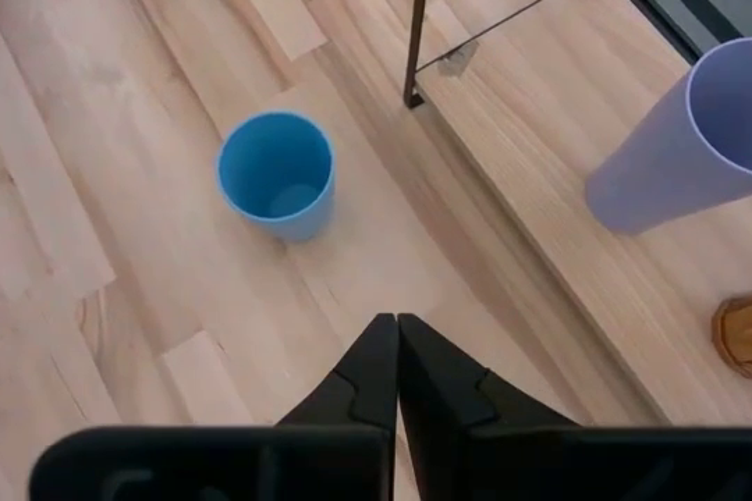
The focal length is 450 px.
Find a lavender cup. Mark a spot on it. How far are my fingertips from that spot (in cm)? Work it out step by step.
Where the fingertips would meet: pixel (402, 332), depth ≈ 10.9 cm
Lavender cup: pixel (696, 132), depth ≈ 21.8 cm
Forward = object depth - fingertip depth = 21.8 - 10.9 = 10.9 cm
Right of the fingertips ≈ 15.4 cm
Down from the fingertips ≈ -7.8 cm
Straight-line distance = √(forward² + right² + down²) = √(10.9² + 15.4² + (-7.8)²) = 20.4 cm
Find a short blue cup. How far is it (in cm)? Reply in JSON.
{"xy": [277, 174], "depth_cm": 37.7}
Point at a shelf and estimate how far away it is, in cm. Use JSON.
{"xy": [529, 166], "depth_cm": 35.5}
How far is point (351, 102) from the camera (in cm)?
42.0
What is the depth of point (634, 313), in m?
0.33
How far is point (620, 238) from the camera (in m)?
0.34
